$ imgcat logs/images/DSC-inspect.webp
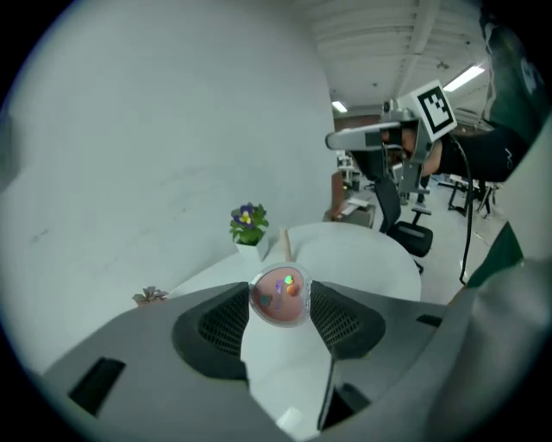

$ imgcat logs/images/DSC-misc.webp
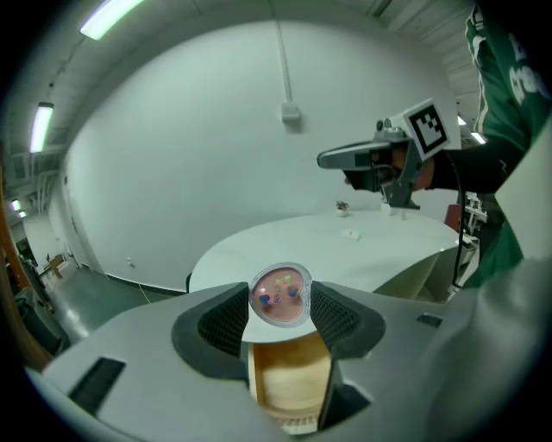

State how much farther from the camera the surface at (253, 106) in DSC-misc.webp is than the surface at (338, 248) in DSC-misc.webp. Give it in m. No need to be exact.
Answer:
around 0.15 meters
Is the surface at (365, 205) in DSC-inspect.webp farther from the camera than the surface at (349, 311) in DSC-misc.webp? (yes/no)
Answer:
yes
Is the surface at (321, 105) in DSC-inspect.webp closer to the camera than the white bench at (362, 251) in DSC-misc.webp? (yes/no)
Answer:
no
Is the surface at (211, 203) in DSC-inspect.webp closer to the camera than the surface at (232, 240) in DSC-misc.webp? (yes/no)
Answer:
yes
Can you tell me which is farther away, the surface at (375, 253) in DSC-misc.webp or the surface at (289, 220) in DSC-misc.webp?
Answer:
the surface at (289, 220) in DSC-misc.webp
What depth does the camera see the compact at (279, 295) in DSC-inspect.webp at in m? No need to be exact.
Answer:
around 0.09 meters
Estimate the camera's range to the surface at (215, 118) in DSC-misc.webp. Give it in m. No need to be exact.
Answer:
around 0.58 meters
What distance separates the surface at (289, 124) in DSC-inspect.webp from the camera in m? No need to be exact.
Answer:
around 0.59 meters
